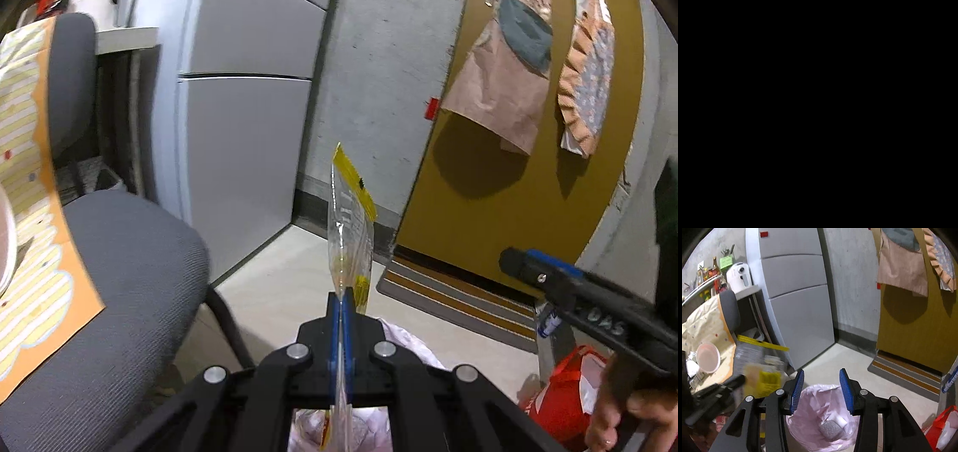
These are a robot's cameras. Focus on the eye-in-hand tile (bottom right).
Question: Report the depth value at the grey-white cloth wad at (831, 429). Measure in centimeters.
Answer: About 40.4 cm.

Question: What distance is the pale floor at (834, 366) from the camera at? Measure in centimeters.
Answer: About 86.3 cm.

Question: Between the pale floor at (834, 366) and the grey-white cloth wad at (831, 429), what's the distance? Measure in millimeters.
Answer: About 527 mm.

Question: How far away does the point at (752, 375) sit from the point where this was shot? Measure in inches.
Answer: About 6.3 in.

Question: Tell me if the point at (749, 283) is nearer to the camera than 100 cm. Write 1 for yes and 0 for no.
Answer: 1

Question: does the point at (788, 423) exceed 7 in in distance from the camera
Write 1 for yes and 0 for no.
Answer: 1

